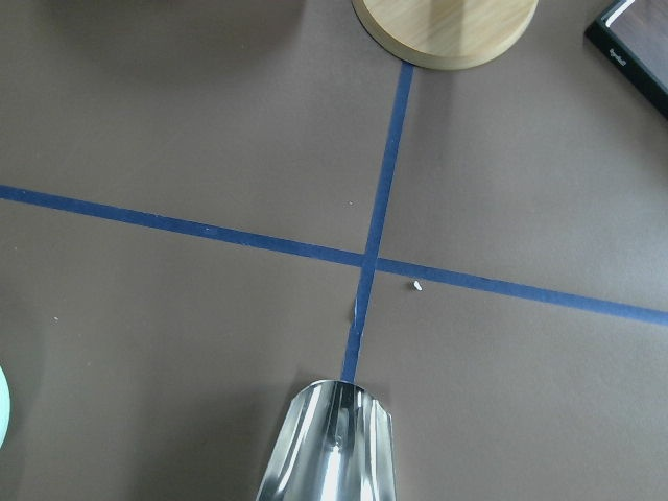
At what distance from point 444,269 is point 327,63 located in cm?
18.1

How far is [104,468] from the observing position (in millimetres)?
339

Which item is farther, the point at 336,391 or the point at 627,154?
the point at 627,154

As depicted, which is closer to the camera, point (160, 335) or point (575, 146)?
point (160, 335)

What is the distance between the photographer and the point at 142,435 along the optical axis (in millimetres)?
342

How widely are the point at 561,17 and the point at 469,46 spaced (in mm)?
85

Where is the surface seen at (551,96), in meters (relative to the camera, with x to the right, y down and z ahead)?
(0.168, -0.119, 0.375)

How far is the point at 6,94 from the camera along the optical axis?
0.357m

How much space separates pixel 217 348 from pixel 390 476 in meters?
0.151

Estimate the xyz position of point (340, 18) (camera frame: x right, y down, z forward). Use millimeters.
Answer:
(4, -179, 373)

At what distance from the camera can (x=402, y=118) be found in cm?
36.9

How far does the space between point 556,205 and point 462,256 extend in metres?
0.083

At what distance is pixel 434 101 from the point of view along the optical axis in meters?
0.371

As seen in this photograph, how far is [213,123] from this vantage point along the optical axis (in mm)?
362

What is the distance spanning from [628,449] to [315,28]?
15.52 inches

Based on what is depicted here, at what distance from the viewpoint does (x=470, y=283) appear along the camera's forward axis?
361 millimetres

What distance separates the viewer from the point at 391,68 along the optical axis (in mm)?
372

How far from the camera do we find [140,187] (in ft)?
1.169

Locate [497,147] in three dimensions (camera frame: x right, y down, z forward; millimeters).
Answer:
(124, -78, 370)

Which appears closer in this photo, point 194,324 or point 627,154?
point 194,324

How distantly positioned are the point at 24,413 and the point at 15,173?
0.568 ft
